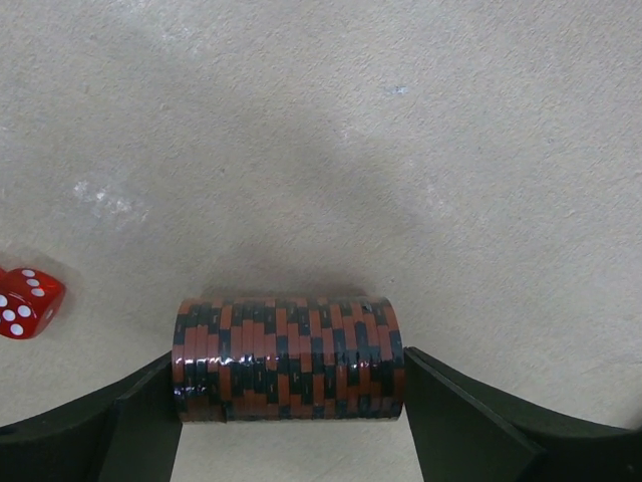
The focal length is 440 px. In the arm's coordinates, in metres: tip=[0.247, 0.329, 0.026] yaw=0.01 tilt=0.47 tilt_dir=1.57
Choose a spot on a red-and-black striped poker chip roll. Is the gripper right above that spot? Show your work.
Red-and-black striped poker chip roll: at (283, 358)
Where the gripper would land: (294, 353)
Gap right in the picture: about -0.003 m
Gap up in the picture: about 0.010 m
Picture right, in the arm's axes = (cos(yaw), sin(yaw)) = (cos(0.01), sin(0.01)) = (1.000, 0.010)
Picture up, in the arm's axes = (-sin(yaw), cos(yaw)) = (-0.010, 1.000)
Move = gap right * picture right + gap up * picture up = -0.003 * (1.000, 0.010) + 0.010 * (-0.010, 1.000) = (-0.003, 0.010) m
Goal = tip + move = (0.247, 0.329) + (-0.003, 0.010) = (0.244, 0.339) m
Length of the move = sqrt((-0.003)^2 + 0.010^2) = 0.010 m
Lined up (within 0.02 m)? 0.010 < 0.02, so yes
